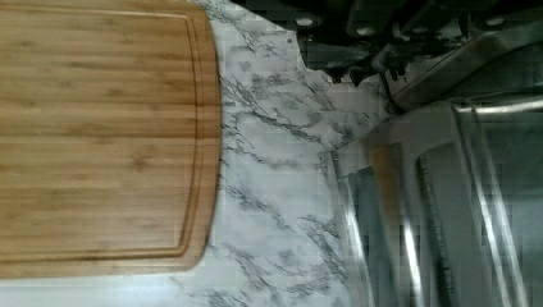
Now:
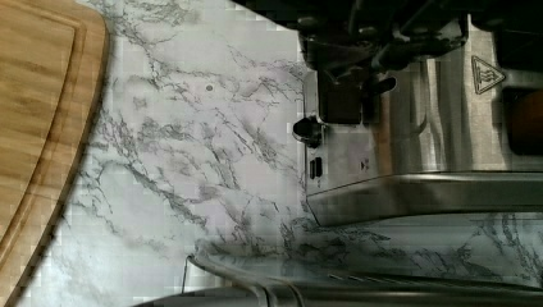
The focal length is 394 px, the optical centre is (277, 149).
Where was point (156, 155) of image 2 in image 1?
[270, 100]
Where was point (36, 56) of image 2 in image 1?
[166, 48]
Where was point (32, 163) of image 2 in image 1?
[192, 124]
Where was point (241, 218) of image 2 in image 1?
[344, 129]
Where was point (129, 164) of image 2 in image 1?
[253, 111]
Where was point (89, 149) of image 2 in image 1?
[222, 107]
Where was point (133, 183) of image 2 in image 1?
[261, 124]
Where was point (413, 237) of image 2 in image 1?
hidden
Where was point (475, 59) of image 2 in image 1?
out of view
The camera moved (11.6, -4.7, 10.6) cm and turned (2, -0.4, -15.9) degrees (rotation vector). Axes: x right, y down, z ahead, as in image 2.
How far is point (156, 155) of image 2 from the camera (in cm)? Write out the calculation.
Match in image 1: (270, 100)
Lens distortion: small
Without the rotation = (270, 100) rotated by (-2, 0.4, 15.9) degrees = (284, 114)
Shift in x = 284 - 156 = 128 px
Pixels from centre = 284 - 277 = 7 px
Depth = (focal length × move right - pixels from centre × move ahead) / shift = (394 × 11.6 - 7 × 10.6) / 128 = (4570.4 - 74.2) / 128 = 4496.2 / 128 = 35.1 cm
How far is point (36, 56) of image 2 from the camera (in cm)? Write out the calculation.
Match in image 1: (166, 48)
Lens distortion: small
Without the rotation = (166, 48) rotated by (-2, 0.4, 15.9) degrees = (200, 37)
Shift in x = 200 - 36 = 164 px
Pixels from centre = 200 - 277 = -77 px
Depth = (focal length × move right - pixels from centre × move ahead) / shift = (394 × 11.6 - (-77) × 10.6) / 164 = (4570.4 - (-816.2)) / 164 = 5386.6 / 164 = 32.8 cm
